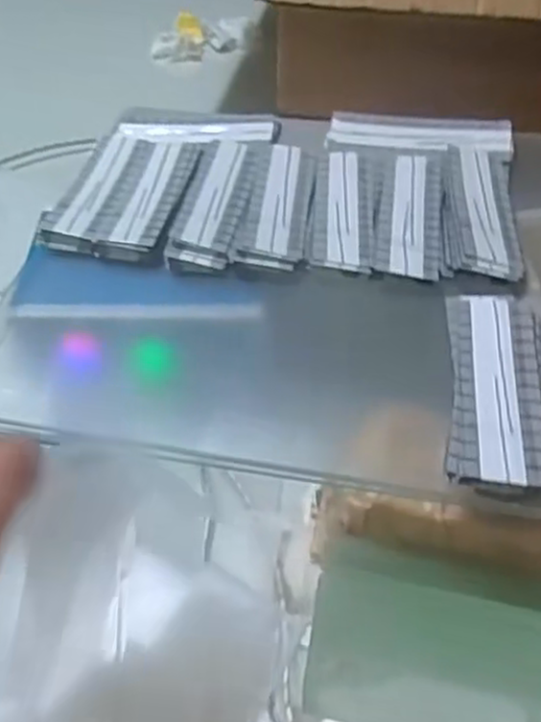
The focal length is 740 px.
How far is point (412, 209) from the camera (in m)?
0.497
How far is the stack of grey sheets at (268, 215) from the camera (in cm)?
51.4
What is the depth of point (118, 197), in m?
0.532
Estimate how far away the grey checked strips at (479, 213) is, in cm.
49.5
